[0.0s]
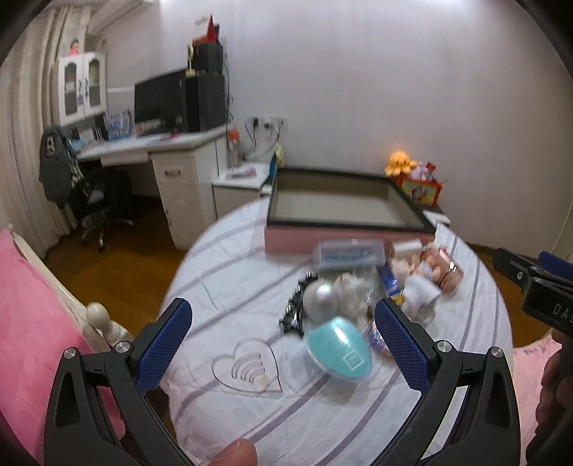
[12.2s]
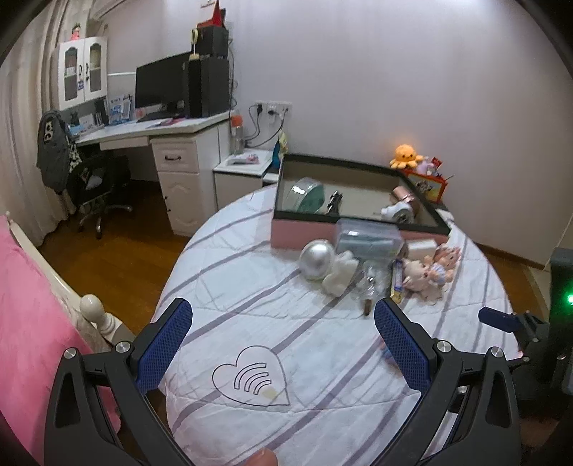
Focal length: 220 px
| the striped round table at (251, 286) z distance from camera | 24.6cm |
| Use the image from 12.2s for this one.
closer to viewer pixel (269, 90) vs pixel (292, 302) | Pixel (292, 302) |
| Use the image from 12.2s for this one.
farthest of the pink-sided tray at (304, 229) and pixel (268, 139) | Pixel (268, 139) |
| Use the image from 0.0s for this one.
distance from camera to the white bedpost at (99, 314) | 36.9cm |
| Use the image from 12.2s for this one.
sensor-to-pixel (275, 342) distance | 19.4cm |
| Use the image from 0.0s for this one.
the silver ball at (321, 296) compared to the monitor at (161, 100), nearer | The silver ball |
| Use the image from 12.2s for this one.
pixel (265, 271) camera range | 26.7cm |
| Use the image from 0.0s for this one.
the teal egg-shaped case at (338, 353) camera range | 16.8cm |
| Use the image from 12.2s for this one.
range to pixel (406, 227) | 27.2cm |
